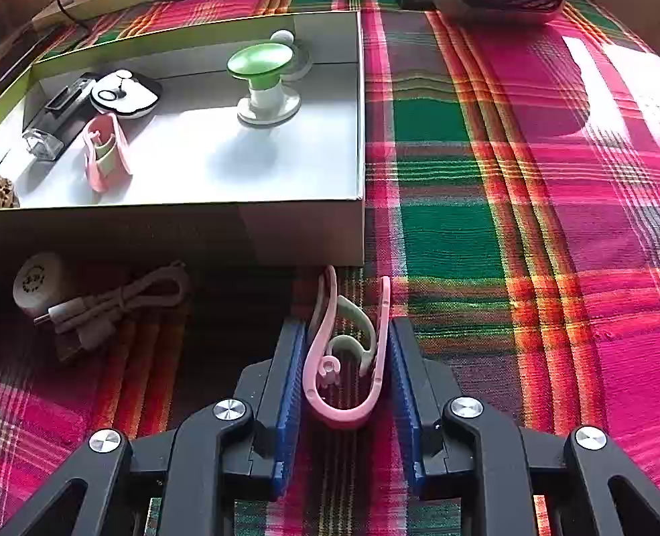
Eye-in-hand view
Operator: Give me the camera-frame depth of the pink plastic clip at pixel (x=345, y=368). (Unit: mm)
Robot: Around 127 millimeters.
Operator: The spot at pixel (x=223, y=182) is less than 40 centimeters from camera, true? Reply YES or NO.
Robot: YES.
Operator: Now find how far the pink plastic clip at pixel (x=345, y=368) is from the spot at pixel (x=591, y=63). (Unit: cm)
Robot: About 27.6 centimeters apart.
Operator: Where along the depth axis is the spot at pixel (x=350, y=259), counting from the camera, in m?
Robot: Estimated at 0.144 meters.
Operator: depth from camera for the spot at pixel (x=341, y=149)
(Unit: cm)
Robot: It's roughly 18.2 centimeters from the lens.
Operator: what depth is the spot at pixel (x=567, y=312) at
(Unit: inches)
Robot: Somewhere near 5.1 inches.
